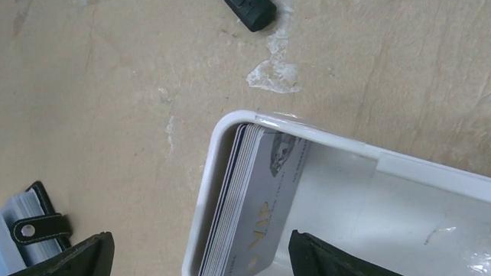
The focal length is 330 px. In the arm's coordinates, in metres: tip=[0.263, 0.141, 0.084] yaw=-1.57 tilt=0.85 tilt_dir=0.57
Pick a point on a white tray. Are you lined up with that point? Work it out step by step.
White tray: at (426, 219)
Going straight down, the gripper lands at: (216, 243)
Offset right in the image ≈ 0.087 m
Offset up in the image ≈ 0.010 m
Image right, in the arm's axes = (cos(yaw), sin(yaw)) = (cos(-1.57), sin(-1.57)) = (0.001, -1.000)
Image up, in the arm's axes = (-sin(yaw), cos(yaw)) = (1.000, 0.001)
Move = offset right × image right + offset up × image up = 0.087 × (0.001, -1.000) + 0.010 × (1.000, 0.001) = (0.010, -0.087) m
Goal = tip + move = (0.263, 0.141) + (0.010, -0.087) = (0.273, 0.054) m
Distance to move = √(0.010² + (-0.087)²) = 0.088 m
Lined up (within 0.02 m)? 0.088 ≥ 0.02, so no
